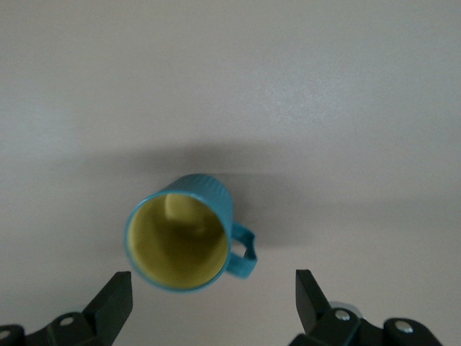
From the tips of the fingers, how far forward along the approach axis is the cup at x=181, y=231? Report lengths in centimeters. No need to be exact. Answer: 14 centimeters.
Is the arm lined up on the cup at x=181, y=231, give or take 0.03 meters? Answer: No.
